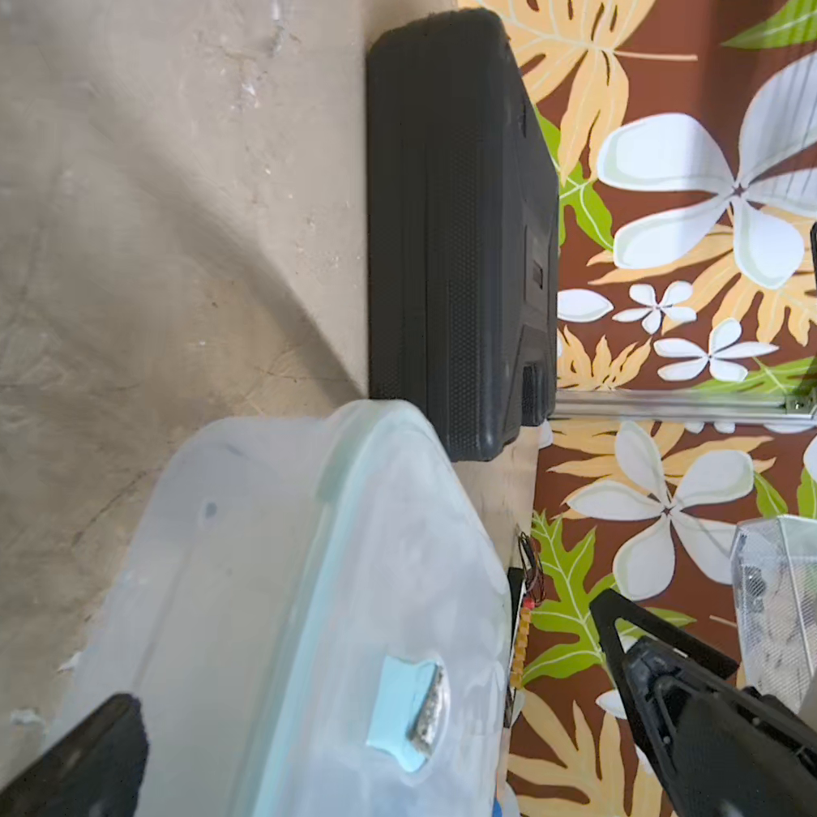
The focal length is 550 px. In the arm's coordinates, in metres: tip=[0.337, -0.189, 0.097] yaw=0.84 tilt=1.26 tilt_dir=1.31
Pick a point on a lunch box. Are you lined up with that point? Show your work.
Lunch box: pixel (313, 616)
Spot straight below the gripper: (310, 705)
Error right in the image ≈ 0.002 m
Error up in the image ≈ 0.015 m
Image right, in the arm's axes = (cos(yaw), sin(yaw)) = (cos(0.84), sin(0.84)) = (0.667, 0.745)
Image up, in the arm's axes = (-sin(yaw), cos(yaw)) = (-0.745, 0.667)
Move = error right × image right + error up × image up = 0.002 × (0.667, 0.745) + 0.015 × (-0.745, 0.667) = (-0.010, 0.011) m
Target = tip + move = (0.337, -0.189) + (-0.010, 0.011) = (0.327, -0.178) m
Length of the move = √((-0.010)² + 0.011²) = 0.015 m
Lined up (within 0.02 m)? 0.015 < 0.02, so yes
